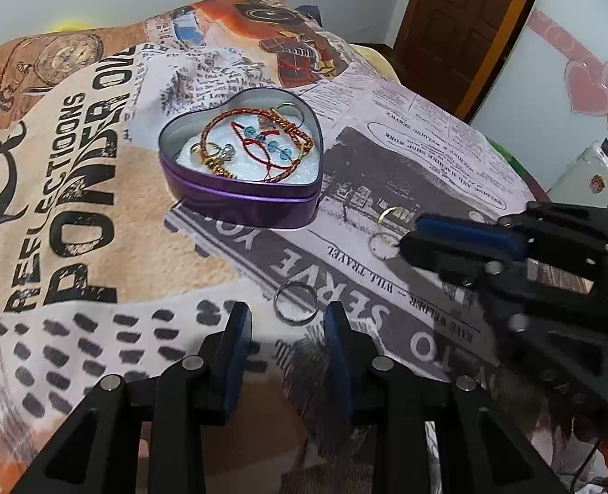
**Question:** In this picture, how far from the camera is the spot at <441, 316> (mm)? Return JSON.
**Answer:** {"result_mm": 135}

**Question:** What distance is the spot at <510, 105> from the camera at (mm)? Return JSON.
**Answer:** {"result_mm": 781}

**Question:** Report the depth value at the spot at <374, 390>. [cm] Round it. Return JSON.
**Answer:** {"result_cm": 7}

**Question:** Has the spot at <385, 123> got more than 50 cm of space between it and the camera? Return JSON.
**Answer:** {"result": false}

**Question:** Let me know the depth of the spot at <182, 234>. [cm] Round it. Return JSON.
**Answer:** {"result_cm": 15}

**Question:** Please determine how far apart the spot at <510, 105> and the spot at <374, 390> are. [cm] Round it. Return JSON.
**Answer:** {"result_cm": 123}

